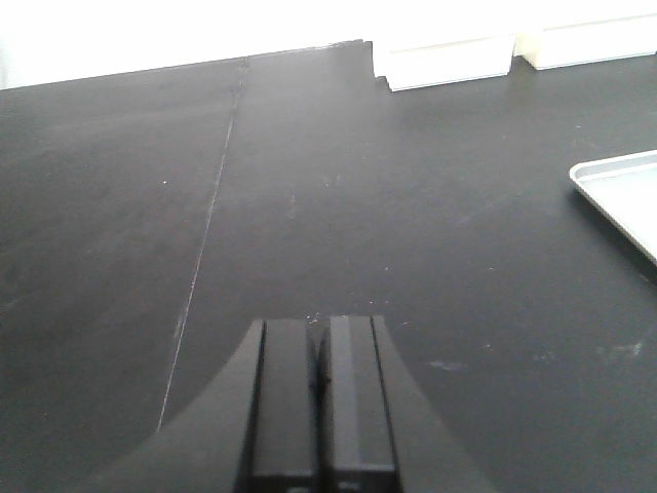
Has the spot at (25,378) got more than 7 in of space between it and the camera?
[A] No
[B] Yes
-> [B]
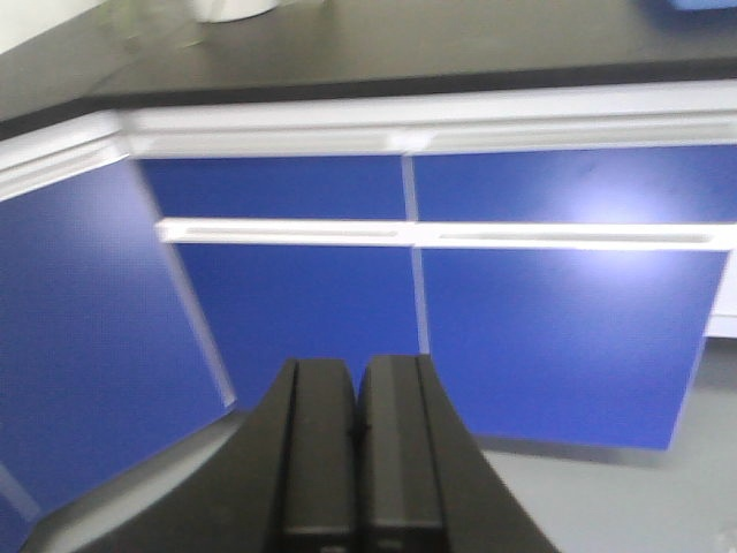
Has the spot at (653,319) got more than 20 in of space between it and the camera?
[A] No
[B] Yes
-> [B]
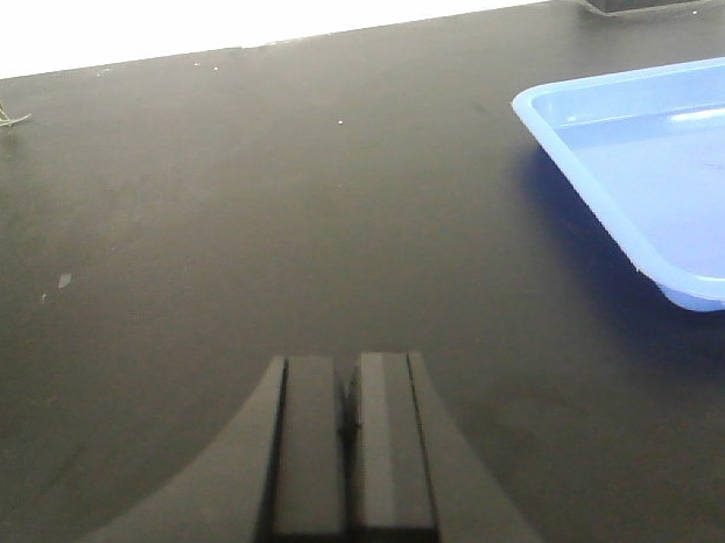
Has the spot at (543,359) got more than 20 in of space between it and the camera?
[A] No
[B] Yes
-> [A]
